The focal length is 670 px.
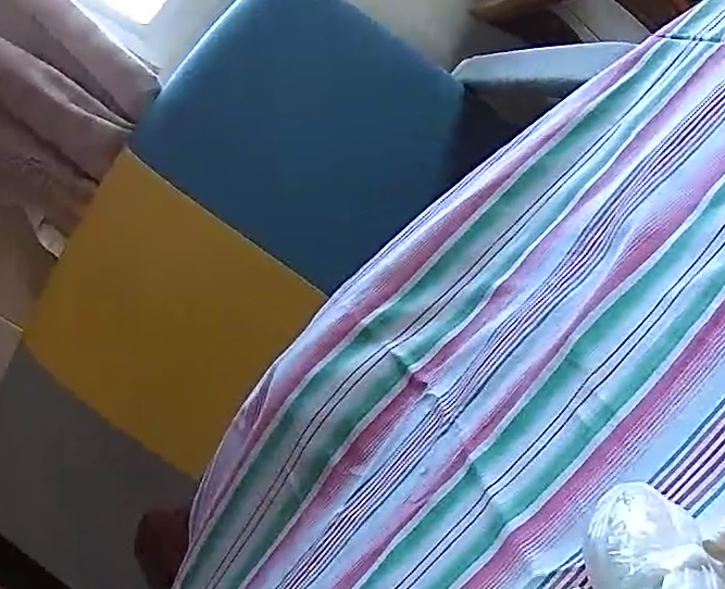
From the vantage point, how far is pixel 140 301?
1035 mm

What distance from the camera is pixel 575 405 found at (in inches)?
12.57

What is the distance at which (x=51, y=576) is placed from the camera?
1.204 m

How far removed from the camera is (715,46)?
1.391 ft

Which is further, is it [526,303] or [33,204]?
[33,204]

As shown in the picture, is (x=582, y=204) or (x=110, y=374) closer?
(x=582, y=204)

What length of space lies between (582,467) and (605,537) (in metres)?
0.087

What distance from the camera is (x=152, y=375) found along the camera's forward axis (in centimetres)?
105.2

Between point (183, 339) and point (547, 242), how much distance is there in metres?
0.731

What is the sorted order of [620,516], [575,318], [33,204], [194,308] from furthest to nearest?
1. [33,204]
2. [194,308]
3. [575,318]
4. [620,516]

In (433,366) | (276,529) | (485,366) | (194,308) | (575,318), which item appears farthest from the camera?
(194,308)

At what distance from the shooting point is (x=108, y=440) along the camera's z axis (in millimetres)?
1075

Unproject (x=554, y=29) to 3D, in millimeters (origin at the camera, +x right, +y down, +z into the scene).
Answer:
(347, -535, 1202)

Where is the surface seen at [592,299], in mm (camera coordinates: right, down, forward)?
(126, -1, 358)

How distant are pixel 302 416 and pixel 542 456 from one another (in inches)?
9.27

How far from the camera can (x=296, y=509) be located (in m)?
0.499

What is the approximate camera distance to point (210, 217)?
1.012 meters

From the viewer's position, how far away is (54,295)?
1.067 metres

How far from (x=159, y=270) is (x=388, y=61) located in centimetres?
46.7

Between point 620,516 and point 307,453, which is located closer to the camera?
point 620,516

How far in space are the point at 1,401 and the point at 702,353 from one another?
1.201m

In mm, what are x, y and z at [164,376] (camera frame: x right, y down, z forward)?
(-321, 120, 1052)

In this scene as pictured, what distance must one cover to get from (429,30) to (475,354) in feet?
3.301
